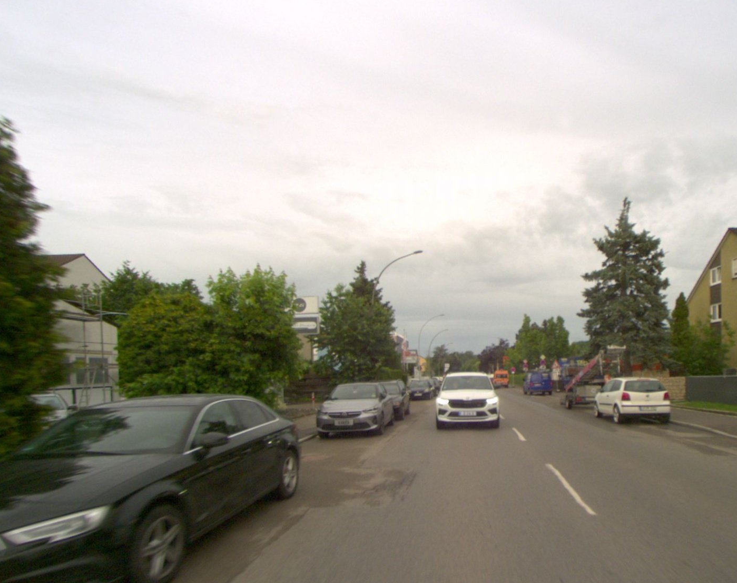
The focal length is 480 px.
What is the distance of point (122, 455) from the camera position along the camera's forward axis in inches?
224

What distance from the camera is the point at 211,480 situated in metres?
4.37

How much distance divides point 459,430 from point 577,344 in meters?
51.7

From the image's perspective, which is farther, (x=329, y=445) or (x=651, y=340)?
(x=651, y=340)

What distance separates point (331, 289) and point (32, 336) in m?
25.4

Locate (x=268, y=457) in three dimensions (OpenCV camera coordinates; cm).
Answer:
(-113, 195, 567)

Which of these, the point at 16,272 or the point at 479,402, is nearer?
the point at 16,272

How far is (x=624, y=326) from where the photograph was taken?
86.2 feet

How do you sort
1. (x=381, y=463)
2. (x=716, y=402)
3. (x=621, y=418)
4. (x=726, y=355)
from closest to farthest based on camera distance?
(x=381, y=463), (x=621, y=418), (x=716, y=402), (x=726, y=355)

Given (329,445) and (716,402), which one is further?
(716,402)

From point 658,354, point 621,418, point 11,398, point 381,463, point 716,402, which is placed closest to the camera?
point 11,398

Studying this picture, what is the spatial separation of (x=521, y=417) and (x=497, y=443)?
7.19 m

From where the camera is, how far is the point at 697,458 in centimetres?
782

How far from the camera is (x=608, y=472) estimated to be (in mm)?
7120

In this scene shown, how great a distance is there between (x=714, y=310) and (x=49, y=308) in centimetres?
3747

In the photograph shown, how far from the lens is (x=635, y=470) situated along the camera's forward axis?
7162mm

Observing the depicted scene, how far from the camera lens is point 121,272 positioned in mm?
36030

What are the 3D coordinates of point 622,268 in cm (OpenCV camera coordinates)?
(1584, -155, 2812)

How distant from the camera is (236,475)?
16.2 feet

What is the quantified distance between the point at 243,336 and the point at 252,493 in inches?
374

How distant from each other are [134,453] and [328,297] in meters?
27.0

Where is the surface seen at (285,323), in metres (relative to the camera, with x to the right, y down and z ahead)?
(-2.22, 1.00, 14.53)

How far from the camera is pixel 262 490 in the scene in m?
5.35
